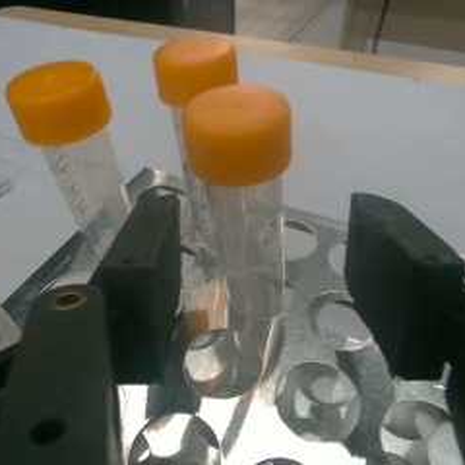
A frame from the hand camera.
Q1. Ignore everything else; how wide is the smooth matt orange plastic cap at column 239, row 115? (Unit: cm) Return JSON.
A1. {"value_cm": 1.9}

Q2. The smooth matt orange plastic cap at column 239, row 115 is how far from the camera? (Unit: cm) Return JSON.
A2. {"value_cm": 7.7}

